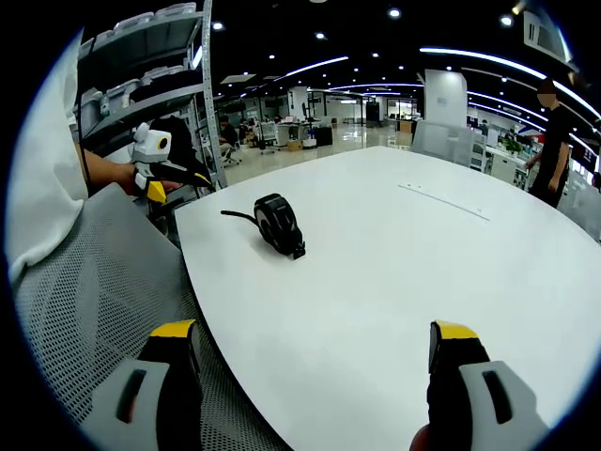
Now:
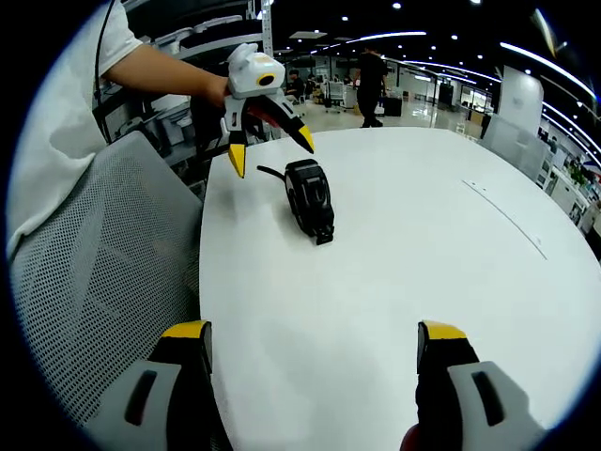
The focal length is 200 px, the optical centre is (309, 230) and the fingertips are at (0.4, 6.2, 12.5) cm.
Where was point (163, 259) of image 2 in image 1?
[160, 303]
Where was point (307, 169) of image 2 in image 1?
[274, 201]
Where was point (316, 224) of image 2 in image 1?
[290, 243]
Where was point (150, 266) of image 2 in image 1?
[149, 310]
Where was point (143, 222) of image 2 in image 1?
[134, 269]
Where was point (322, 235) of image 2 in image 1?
[297, 250]
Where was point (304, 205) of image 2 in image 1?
[278, 229]
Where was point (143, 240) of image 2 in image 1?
[138, 285]
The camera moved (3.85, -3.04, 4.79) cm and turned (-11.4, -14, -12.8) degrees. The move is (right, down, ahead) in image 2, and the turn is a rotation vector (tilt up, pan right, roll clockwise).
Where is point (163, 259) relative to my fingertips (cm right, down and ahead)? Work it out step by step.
In image 1: (160, 303)
Lens distortion: too large to triangulate
Depth by eye ≈ 21.0 cm
Right of the camera ≈ -19.1 cm
Down from the camera ≈ 3.8 cm
From the fingertips = (right, down, depth) - fingertips = (-19.1, 3.8, 21.0) - (0.4, 6.2, 12.5) = (-19.5, -2.4, 8.5) cm
Between the fingers? no
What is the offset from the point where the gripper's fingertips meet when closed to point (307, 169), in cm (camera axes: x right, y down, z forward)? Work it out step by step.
In image 1: (274, 201)
Lens distortion: small
Corrected for the turn = (274, 201) rotated by (11.4, 14, 12.8) degrees = (335, 157)
Disparity in x = 335 - 307 = 28 px
Pixels from centre = 335 - 309 = 26 px
Depth = (focal length * move right - pixels from centre * move ahead) / disparity = (200 * 3.85 - 26 * 4.79) / 28 = (770 - 124.54) / 28 = 645.46 / 28 = 23.1 cm
Right of the camera ≈ -0.2 cm
Down from the camera ≈ -7.3 cm
From the fingertips = (right, down, depth) - fingertips = (-0.2, -7.3, 23.1) - (0.4, 6.2, 12.5) = (-0.6, -13.5, 10.6) cm
Between the fingers? no
